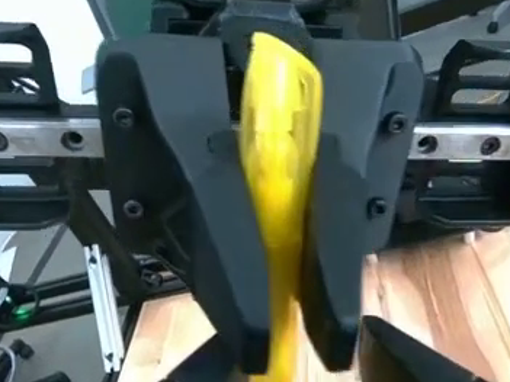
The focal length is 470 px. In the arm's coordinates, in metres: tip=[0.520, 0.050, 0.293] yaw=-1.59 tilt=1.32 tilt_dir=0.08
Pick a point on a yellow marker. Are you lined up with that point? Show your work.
Yellow marker: at (282, 86)
Spot straight below the gripper: (309, 335)
Error right in the picture ≈ 0.012 m (as if seen from straight overhead; perspective puts the point's pixel left of the landing spot)
Error up in the picture ≈ 0.013 m
Picture right, in the arm's axes = (cos(yaw), sin(yaw)) = (cos(-1.59), sin(-1.59)) = (-0.019, -1.000)
Picture up, in the arm's axes = (-sin(yaw), cos(yaw)) = (1.000, -0.019)
Move = error right · picture right + error up · picture up = 0.012 · (-0.019, -1.000) + 0.013 · (1.000, -0.019) = (0.013, -0.012) m
New position = tip + move = (0.520, 0.050) + (0.013, -0.012) = (0.533, 0.038) m
Distance to move = √(0.013² + (-0.012)²) = 0.018 m
Lined up (within 0.02 m)? 0.018 < 0.02, so yes
